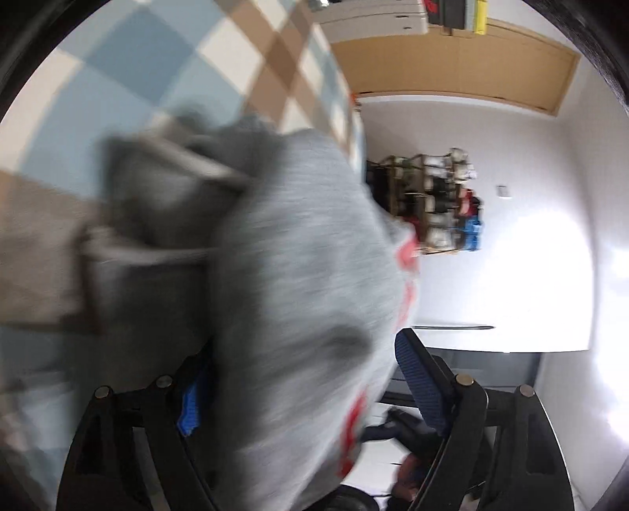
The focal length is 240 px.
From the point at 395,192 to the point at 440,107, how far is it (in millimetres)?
1059

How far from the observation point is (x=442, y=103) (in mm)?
1584

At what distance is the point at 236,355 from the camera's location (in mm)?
84

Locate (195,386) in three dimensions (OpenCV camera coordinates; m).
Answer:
(-0.040, 0.041, 0.070)

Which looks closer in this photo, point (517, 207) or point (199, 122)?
point (199, 122)

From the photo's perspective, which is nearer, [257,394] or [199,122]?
[257,394]

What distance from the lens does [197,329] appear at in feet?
0.335

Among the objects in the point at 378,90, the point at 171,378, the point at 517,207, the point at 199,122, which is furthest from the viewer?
the point at 378,90

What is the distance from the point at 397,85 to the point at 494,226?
137.4 cm

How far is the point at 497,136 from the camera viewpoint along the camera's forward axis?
1.378 meters

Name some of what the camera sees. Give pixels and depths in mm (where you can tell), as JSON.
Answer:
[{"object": "table", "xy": [130, 70]}, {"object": "cluttered shelf rack", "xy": [428, 201], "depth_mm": 1399}, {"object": "white wall", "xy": [452, 129], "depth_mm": 1549}, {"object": "tan wooden door", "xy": [452, 67]}]

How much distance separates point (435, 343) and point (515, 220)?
109.8 cm

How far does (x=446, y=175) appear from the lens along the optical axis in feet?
4.488

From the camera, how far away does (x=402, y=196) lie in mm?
1505

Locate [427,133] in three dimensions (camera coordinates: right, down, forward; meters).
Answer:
(0.943, -1.080, 1.635)

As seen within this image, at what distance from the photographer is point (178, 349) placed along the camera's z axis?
0.322 feet

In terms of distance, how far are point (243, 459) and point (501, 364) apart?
2.323m

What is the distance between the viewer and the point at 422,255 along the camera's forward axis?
62.69 inches
